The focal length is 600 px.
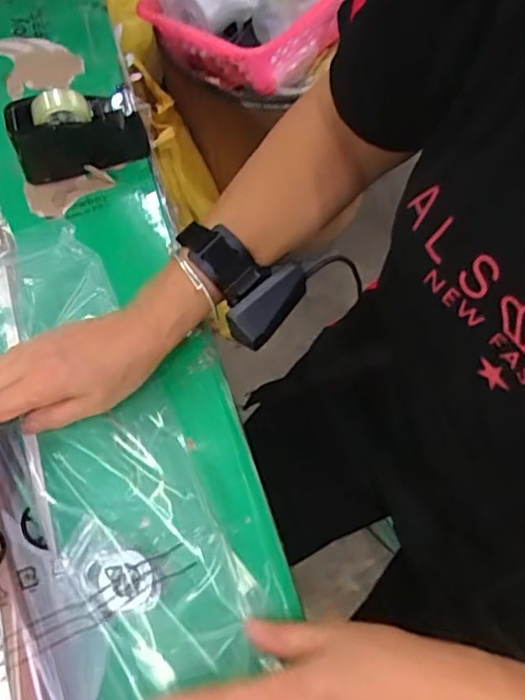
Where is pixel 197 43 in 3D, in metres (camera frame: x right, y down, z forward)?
(-0.085, -0.400, 0.754)

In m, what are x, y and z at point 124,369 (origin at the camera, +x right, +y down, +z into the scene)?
(-0.099, 0.013, 0.429)

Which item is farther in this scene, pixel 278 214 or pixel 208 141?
pixel 208 141

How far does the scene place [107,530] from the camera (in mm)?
433

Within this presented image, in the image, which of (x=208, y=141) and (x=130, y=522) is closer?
(x=130, y=522)

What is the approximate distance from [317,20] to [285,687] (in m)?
0.691

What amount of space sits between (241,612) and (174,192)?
0.623 metres

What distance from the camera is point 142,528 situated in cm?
43.4

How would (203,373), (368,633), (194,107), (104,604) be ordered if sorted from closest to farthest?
1. (368,633)
2. (104,604)
3. (203,373)
4. (194,107)

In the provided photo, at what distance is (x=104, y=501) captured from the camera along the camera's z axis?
441 mm

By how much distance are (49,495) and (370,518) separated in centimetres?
31.6

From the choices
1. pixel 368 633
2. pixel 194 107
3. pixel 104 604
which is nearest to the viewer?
pixel 368 633

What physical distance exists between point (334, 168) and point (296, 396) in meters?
0.236

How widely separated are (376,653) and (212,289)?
252 millimetres

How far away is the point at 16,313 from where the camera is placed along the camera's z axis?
1.589 ft

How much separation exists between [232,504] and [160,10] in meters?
0.627

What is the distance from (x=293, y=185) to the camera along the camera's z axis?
1.405 ft

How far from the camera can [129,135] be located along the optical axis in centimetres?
51.6

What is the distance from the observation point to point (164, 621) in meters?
0.411

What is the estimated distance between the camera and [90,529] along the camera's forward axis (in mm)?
434

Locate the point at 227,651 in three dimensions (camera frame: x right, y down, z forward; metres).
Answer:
(-0.024, 0.197, 0.411)

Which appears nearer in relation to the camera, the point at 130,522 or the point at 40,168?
the point at 130,522

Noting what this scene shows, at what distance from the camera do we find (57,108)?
0.475 metres
